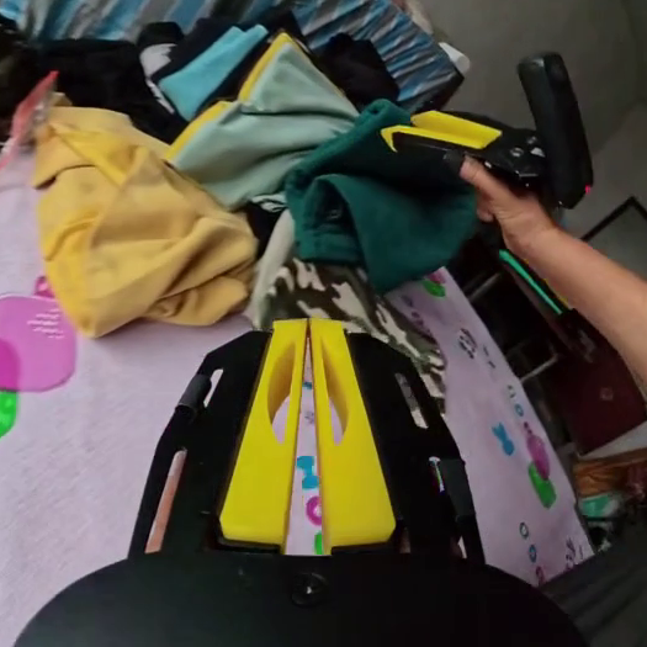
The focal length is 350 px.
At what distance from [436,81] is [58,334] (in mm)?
1393

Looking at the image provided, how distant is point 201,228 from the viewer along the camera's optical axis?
395 millimetres

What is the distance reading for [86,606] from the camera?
0.037m

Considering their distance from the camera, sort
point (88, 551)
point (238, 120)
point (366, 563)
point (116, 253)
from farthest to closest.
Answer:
1. point (238, 120)
2. point (116, 253)
3. point (88, 551)
4. point (366, 563)

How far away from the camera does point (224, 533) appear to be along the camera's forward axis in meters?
0.060

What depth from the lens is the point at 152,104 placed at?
1.838 ft

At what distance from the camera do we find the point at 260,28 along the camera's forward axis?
491 millimetres

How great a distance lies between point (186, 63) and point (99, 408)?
59.7 centimetres

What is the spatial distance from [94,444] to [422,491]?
1.153 ft

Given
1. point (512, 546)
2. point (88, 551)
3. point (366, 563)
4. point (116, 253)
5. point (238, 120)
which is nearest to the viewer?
point (366, 563)

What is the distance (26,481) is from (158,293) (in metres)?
0.240

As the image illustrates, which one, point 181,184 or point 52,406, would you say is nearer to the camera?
point 52,406

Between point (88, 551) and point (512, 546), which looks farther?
point (512, 546)

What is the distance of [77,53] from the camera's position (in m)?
0.514

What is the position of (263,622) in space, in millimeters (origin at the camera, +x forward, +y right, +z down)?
(41, -8, 46)

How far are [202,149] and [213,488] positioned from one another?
0.496m

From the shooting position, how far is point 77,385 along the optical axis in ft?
1.030

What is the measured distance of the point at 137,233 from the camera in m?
0.375

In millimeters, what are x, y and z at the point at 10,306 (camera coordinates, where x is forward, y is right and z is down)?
(303, -364, -22)

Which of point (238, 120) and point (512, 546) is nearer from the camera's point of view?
point (238, 120)

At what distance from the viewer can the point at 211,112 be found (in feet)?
1.496

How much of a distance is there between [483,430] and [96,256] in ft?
2.835

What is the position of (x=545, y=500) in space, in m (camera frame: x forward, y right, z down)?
(0.814, 0.652, 0.505)
